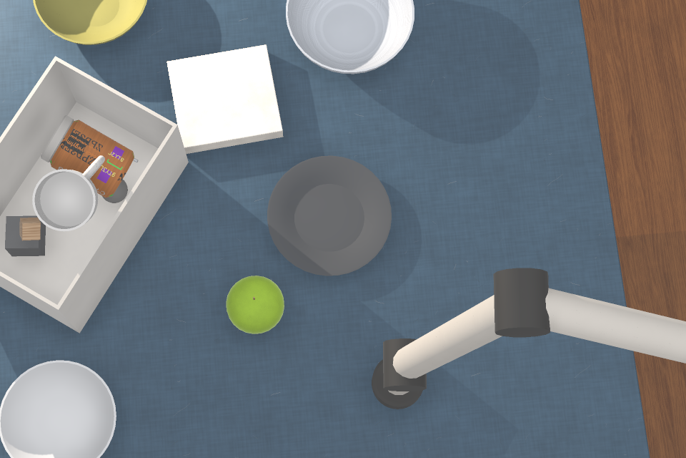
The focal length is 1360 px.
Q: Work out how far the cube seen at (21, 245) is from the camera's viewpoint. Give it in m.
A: 1.95 metres
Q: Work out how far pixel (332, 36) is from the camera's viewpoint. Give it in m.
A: 2.10 metres
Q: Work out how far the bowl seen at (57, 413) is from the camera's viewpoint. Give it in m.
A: 1.94 metres
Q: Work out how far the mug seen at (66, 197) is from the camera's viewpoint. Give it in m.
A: 1.91 metres
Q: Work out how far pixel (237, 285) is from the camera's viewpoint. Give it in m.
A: 1.93 metres
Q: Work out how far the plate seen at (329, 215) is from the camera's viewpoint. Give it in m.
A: 2.02 metres
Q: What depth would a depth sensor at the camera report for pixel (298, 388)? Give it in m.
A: 1.96 metres
